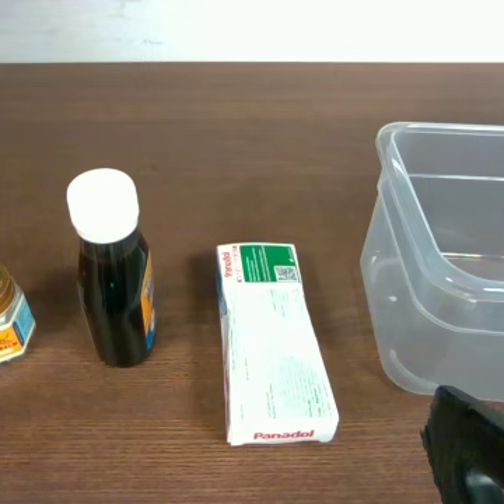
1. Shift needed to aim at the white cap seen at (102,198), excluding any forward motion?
Aiming the tool tip at the white cap seen at (102,198) without moving forward requires 4.7 cm left and 0.7 cm up.
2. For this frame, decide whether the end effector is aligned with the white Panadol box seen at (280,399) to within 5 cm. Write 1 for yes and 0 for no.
0
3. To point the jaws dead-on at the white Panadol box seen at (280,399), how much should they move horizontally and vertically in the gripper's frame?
To line the gripper up with the white Panadol box seen at (280,399) in its own frame, it should move 3.4 cm right and 8.8 cm down.
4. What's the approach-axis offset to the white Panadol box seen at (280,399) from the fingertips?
The approach-axis offset between the TCP and the white Panadol box seen at (280,399) is 9.5 cm.
